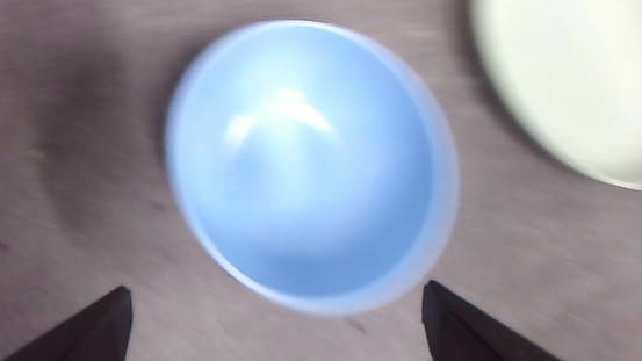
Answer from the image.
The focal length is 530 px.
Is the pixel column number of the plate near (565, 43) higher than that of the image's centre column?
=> Yes.
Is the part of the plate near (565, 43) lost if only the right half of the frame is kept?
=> No.
